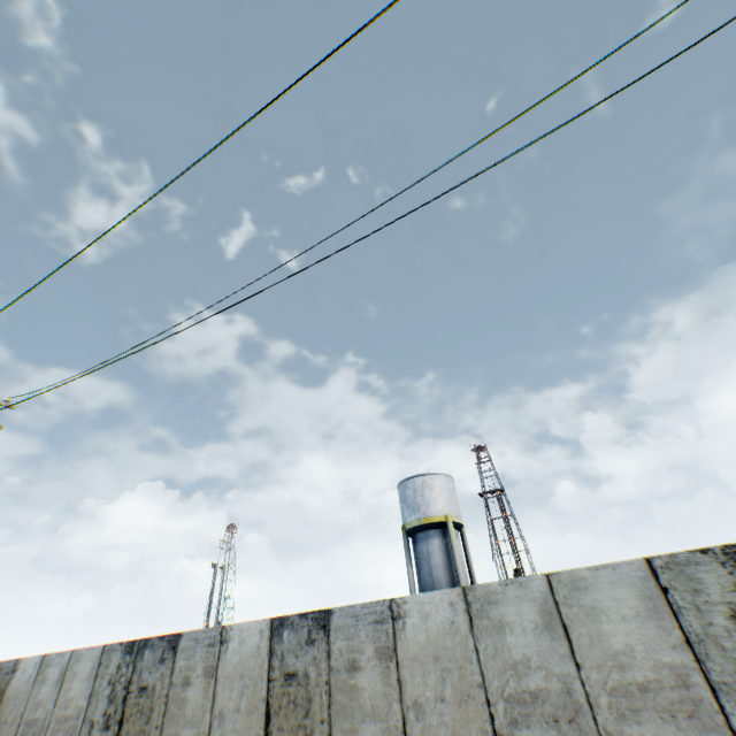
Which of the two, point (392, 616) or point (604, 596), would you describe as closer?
point (604, 596)

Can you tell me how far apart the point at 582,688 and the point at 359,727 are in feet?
10.2

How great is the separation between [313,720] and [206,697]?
2378mm

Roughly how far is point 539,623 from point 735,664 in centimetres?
190

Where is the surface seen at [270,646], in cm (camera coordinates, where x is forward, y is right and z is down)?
(650, -172, 493)

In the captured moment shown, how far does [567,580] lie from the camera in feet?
16.3

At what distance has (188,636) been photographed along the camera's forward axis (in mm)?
7461

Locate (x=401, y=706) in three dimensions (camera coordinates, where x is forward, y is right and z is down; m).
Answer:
(5.14, 0.47, 4.73)

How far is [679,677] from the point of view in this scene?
405 cm

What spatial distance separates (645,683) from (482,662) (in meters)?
1.83

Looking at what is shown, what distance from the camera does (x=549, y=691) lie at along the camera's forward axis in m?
4.50

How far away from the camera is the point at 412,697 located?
5137 mm

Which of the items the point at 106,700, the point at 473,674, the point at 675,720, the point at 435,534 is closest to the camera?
the point at 675,720

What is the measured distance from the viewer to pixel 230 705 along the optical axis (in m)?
6.33

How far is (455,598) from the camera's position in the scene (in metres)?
5.48

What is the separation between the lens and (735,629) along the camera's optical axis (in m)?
4.03

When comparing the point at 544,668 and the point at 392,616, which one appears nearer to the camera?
the point at 544,668

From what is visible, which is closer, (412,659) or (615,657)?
(615,657)

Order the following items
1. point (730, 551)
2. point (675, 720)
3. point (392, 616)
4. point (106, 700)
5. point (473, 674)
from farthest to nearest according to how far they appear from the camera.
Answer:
1. point (106, 700)
2. point (392, 616)
3. point (473, 674)
4. point (730, 551)
5. point (675, 720)

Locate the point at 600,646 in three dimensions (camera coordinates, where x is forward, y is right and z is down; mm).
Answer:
(4473, 2830, 3389)

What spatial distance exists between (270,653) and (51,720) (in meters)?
6.18

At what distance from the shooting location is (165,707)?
22.7 ft

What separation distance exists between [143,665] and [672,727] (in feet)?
29.7
